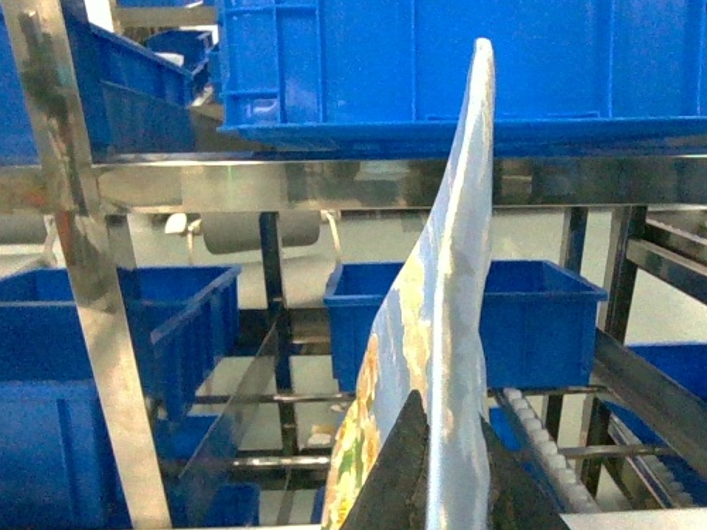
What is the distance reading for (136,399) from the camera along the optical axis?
1.568 ft

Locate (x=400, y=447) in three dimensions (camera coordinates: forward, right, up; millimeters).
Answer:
(79, 7, -26)

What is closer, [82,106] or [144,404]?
[82,106]

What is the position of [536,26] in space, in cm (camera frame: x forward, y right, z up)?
(39.1, 12.9, 16.8)

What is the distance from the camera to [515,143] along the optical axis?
434 mm

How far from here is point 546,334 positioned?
2.980ft

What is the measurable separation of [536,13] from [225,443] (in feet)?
2.13

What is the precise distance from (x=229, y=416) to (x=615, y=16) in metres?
0.68

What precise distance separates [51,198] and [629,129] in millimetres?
421

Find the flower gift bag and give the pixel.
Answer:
[456, 250]

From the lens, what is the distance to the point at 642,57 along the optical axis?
1.285 feet

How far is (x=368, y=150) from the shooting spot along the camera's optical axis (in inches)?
17.60

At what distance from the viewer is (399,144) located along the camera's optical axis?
1.439 feet

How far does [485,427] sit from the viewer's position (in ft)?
0.27

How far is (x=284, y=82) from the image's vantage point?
402 mm

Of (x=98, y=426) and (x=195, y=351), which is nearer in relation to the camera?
(x=98, y=426)

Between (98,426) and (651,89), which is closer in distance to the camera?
(651,89)

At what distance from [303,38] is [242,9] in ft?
0.14
